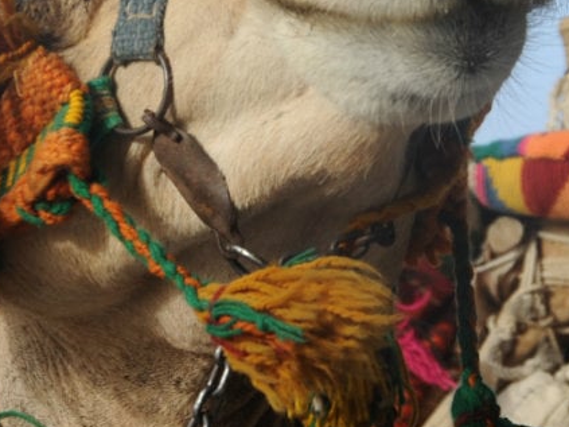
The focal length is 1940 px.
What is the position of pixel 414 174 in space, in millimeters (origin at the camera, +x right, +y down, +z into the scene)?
(180, -54, 2663)

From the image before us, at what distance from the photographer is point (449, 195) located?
282 centimetres

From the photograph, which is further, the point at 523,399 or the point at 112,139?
the point at 523,399

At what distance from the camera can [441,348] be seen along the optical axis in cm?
397

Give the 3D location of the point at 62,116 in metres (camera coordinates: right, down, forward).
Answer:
(-0.29, -0.13, 2.56)

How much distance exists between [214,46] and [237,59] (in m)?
0.05

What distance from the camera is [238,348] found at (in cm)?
242

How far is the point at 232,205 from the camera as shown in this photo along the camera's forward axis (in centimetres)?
248

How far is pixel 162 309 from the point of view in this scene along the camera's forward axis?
8.58 ft

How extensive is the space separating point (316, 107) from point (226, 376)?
0.42m

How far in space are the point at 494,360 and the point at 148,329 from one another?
1.96 m

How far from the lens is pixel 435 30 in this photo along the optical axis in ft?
7.78

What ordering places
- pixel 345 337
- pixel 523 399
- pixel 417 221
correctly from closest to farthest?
pixel 345 337
pixel 417 221
pixel 523 399

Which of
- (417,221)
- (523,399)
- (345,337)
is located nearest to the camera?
(345,337)

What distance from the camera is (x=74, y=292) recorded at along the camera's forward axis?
2619 millimetres

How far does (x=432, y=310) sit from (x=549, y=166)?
65 centimetres

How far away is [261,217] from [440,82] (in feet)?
1.02

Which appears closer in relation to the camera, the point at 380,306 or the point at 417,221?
the point at 380,306

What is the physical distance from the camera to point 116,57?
2.60m

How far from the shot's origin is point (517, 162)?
4.55 m

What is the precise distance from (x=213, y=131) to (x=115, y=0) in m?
0.28

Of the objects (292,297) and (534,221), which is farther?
(534,221)

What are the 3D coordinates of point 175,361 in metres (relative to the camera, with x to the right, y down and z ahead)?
(-0.15, 0.20, 2.66)
